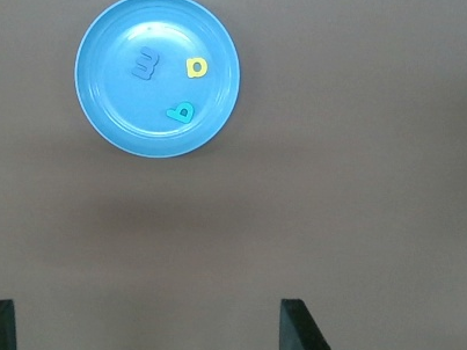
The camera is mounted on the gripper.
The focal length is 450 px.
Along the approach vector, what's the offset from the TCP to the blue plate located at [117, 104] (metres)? 0.406
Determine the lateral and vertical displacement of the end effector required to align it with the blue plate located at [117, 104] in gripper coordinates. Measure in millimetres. left by 65 and up by 70
